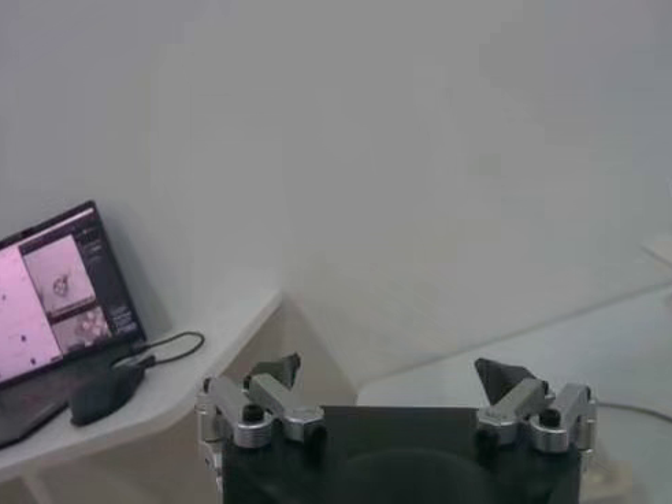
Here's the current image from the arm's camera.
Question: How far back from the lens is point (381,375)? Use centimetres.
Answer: 76.3 centimetres.

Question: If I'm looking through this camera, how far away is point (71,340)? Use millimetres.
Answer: 830 millimetres.

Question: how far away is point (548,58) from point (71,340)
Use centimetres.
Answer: 89.4 centimetres.

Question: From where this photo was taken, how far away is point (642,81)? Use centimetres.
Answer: 56.2 centimetres.

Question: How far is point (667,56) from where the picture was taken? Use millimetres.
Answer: 548 millimetres.

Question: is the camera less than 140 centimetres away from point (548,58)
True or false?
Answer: True.

